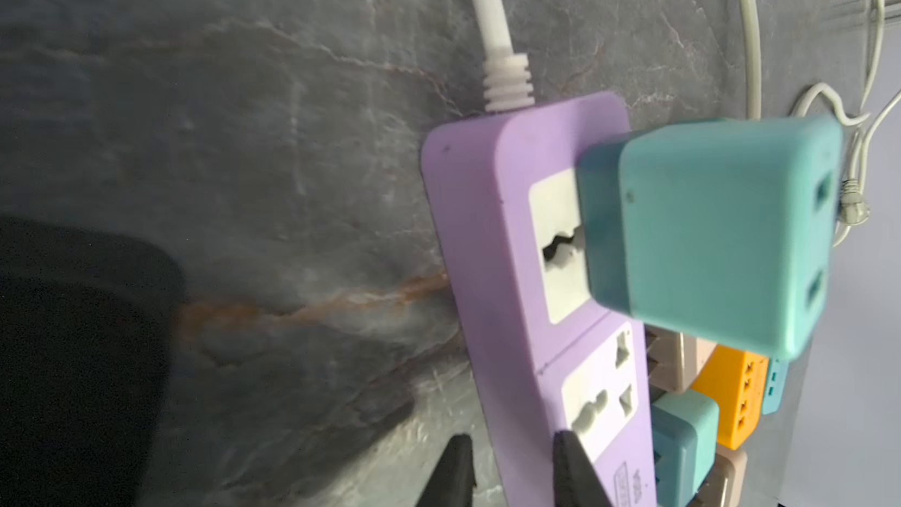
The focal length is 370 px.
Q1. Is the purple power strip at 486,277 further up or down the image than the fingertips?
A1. In the image, the purple power strip at 486,277 appears further up.

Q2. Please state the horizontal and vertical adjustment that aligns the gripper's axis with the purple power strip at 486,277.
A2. Go 0.4 cm to the left and 4.1 cm up.

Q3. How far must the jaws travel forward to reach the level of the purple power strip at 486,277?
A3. It's 1.6 cm.

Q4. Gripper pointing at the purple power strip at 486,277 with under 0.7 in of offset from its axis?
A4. Nope.

